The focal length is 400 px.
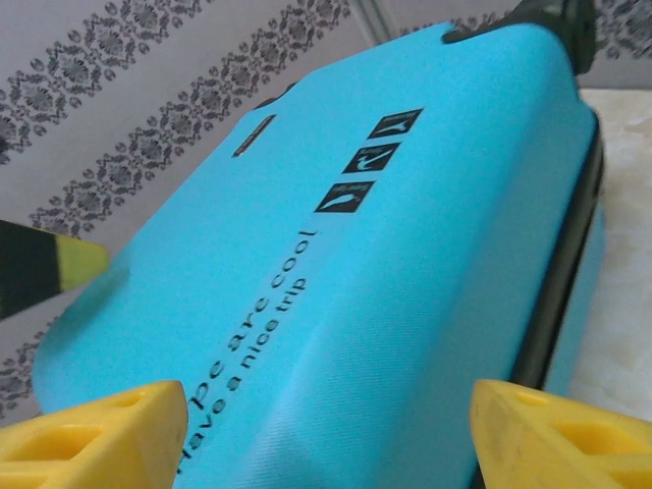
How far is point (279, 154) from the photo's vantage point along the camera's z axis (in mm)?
275

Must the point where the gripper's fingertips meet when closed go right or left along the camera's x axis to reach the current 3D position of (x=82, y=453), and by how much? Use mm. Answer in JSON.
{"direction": "left", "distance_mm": 38}

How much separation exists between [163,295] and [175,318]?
0.100 ft

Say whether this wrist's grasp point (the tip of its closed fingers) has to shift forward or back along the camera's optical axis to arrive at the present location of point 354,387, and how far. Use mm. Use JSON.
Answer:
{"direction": "forward", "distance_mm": 38}

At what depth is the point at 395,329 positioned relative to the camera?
0.467ft

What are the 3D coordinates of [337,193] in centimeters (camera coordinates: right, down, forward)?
(0.6, -2.7, 19.7)

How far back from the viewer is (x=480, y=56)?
213mm

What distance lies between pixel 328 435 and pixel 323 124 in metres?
0.20

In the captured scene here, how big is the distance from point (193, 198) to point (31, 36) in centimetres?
39.2

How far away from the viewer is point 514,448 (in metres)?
0.07

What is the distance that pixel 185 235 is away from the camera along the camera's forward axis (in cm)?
27.0

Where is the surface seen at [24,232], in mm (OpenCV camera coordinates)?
(-175, -9, 230)

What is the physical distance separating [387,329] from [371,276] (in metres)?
0.02

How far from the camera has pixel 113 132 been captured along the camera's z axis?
1.877ft

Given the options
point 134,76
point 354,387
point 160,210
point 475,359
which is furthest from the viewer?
point 134,76

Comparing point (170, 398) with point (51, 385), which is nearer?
point (170, 398)

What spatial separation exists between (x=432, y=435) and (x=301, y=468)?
2.04 inches

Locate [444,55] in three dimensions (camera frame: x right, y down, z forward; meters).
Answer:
(0.071, -0.116, 0.238)

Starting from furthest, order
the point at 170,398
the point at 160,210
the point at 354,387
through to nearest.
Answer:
1. the point at 160,210
2. the point at 354,387
3. the point at 170,398

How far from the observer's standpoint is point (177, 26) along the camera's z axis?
564 mm

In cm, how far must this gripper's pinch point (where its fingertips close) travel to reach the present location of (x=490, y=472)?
3.7

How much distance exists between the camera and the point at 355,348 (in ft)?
0.45

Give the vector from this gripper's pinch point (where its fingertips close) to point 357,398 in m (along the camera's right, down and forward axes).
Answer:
(0.009, 0.014, 0.037)

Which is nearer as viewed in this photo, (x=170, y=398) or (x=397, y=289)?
(x=170, y=398)

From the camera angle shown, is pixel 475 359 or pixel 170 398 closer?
pixel 170 398

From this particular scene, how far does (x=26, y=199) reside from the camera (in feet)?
1.81

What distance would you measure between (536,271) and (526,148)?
0.192ft
